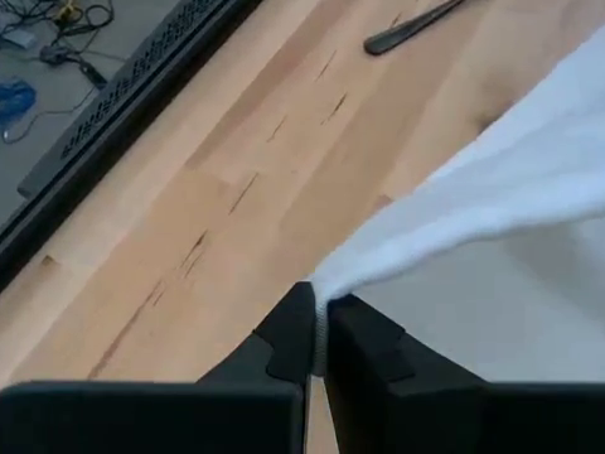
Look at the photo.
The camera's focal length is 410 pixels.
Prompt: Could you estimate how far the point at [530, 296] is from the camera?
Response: Around 184 millimeters.

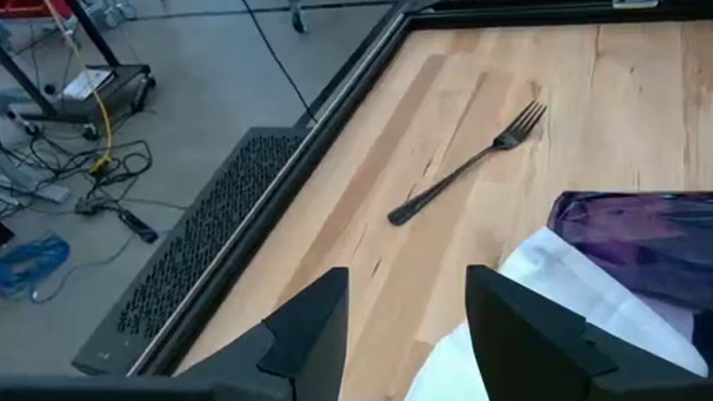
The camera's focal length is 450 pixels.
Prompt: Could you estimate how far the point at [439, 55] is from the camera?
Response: Around 634 millimeters.

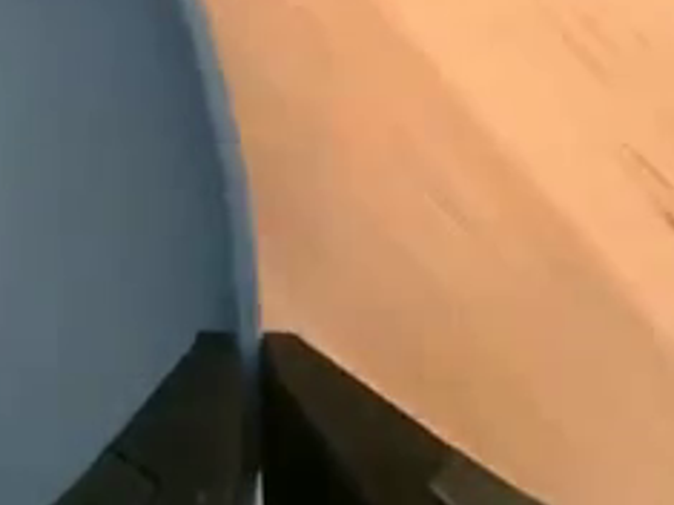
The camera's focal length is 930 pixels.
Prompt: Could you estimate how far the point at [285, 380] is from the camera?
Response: Around 91 millimeters.

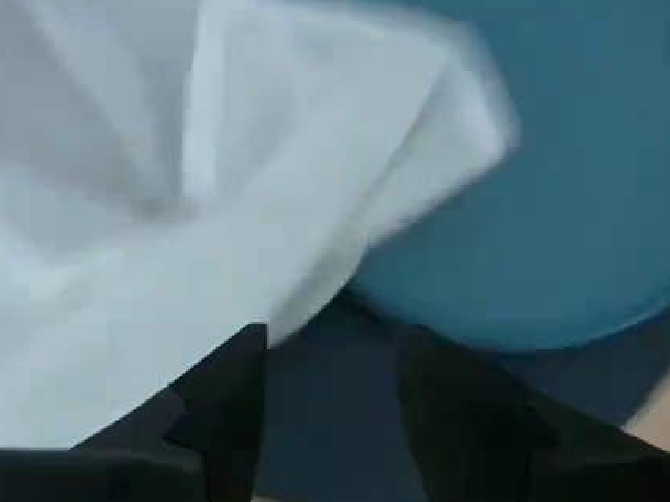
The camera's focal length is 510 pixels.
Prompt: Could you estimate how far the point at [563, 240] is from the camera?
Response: Around 260 millimeters.

